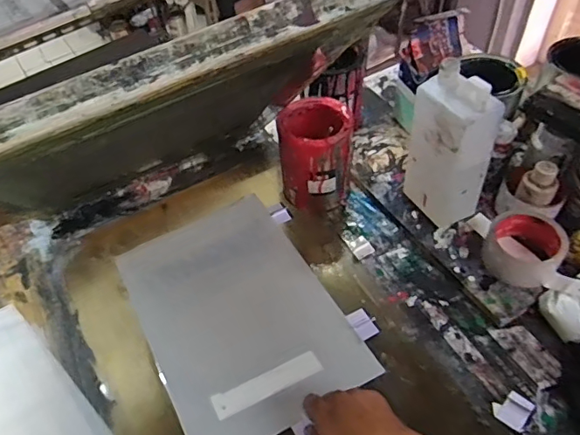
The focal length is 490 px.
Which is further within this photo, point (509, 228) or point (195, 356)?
point (509, 228)

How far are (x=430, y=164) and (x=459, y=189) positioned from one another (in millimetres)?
51

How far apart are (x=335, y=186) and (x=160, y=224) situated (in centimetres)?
29.2

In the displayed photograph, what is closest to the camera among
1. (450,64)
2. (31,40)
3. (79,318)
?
(450,64)

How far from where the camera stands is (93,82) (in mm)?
334

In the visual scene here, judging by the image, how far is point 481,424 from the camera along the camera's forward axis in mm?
585

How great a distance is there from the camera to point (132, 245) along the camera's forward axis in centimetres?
77.3

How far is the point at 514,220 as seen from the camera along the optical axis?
70.7cm

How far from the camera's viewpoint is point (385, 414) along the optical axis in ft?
1.632

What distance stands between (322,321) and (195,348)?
17.4 centimetres

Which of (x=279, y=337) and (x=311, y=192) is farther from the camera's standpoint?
(x=311, y=192)

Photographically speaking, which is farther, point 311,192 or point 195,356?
point 311,192

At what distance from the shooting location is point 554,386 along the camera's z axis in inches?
23.75

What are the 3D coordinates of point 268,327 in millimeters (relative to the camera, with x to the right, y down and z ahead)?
(-31, 148, 662)

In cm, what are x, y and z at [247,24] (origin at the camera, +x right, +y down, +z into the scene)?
(-3.3, -14.6, 36.9)

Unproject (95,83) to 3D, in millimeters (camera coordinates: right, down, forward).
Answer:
(-138, -95, 335)

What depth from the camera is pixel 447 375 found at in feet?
2.045

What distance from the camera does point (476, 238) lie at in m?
0.735

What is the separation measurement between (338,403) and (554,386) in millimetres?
272

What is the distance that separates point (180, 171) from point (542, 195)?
0.565 meters

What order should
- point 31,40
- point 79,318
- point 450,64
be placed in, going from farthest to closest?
point 31,40 → point 79,318 → point 450,64

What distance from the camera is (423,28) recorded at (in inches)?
30.62

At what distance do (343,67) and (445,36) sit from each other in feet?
0.524
